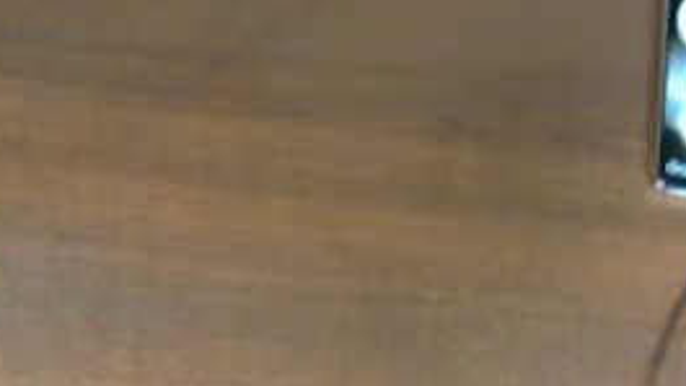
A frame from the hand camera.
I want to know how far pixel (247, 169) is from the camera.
roughly 48.7 centimetres

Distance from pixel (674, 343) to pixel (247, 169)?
roughly 25.7 centimetres

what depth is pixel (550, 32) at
roughly 54.7 centimetres

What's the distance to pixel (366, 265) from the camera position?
roughly 47.5 centimetres

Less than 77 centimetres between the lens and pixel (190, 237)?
yes

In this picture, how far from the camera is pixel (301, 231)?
roughly 47.7 centimetres

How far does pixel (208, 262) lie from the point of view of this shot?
roughly 46.4 centimetres

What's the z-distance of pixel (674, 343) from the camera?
roughly 48.1 centimetres

